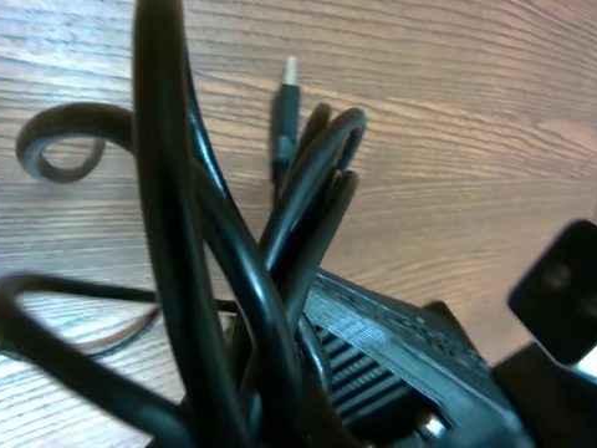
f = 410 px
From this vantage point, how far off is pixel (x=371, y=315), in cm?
11.9

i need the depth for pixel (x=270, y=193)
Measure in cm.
31.8

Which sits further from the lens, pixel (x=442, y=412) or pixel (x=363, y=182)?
pixel (x=363, y=182)

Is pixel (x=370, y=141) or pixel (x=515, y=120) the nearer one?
pixel (x=370, y=141)

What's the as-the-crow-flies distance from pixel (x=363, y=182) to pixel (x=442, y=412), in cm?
27.4

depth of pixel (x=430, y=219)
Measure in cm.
44.8

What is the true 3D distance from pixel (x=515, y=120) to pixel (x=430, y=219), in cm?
16.8

